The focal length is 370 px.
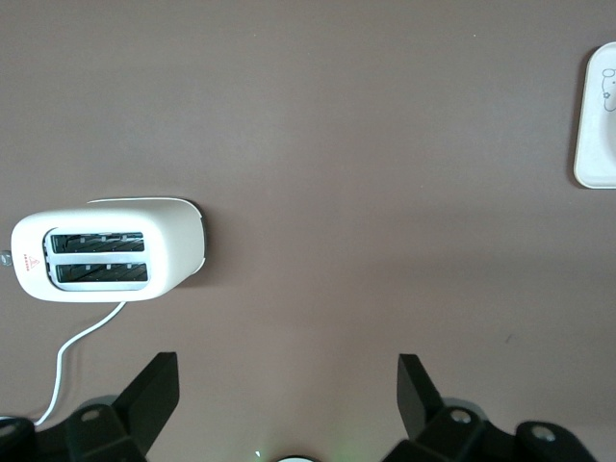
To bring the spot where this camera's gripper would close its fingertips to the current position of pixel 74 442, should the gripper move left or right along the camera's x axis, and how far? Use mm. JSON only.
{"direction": "left", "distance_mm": 50}

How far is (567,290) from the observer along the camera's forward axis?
0.64 meters

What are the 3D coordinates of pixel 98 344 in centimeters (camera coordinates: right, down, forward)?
(-40.0, 20.5, 69.7)

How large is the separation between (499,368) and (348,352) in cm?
27.4

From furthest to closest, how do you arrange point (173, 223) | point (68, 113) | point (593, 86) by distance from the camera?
point (68, 113) → point (593, 86) → point (173, 223)

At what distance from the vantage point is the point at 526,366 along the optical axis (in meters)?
0.67

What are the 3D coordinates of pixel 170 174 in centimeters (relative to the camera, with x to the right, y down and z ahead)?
(-23.9, -10.3, 63.4)

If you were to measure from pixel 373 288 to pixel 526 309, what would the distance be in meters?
0.27

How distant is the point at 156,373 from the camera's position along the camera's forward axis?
13.1 cm

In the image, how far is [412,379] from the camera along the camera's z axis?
0.13m

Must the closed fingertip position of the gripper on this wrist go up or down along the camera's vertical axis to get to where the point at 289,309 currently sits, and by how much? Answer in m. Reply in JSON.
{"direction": "down", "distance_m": 0.071}

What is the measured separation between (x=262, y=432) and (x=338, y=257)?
37.7 centimetres

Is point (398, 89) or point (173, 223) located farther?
point (398, 89)

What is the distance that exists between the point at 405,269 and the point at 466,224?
0.417 feet

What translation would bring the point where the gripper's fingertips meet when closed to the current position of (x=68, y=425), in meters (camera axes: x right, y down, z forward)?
(-0.056, -0.010, -0.064)

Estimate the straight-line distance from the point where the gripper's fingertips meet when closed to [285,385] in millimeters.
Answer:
577

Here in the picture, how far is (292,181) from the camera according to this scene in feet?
2.06

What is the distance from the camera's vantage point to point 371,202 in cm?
63.0

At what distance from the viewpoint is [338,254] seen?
64.8cm

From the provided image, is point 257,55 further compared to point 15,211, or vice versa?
point 15,211

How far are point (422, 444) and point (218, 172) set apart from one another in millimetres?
593

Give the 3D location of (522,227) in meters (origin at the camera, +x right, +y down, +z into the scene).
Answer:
(0.357, -0.013, 0.627)

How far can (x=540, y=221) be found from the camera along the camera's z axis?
2.048 feet

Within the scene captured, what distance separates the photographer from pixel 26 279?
20.13 inches

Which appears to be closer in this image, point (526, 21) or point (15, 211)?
point (526, 21)

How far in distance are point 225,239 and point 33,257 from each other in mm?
274

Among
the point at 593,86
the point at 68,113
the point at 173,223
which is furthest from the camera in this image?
the point at 68,113
